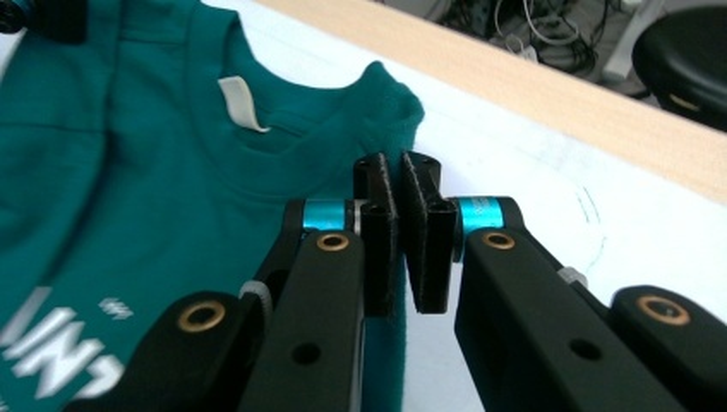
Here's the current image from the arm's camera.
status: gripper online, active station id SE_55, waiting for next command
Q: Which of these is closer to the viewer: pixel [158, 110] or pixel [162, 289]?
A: Pixel [162, 289].
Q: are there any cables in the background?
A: yes, there are some cables near the top of the photo.
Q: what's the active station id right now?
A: SE_55
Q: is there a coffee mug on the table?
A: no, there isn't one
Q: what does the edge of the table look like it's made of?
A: light wood
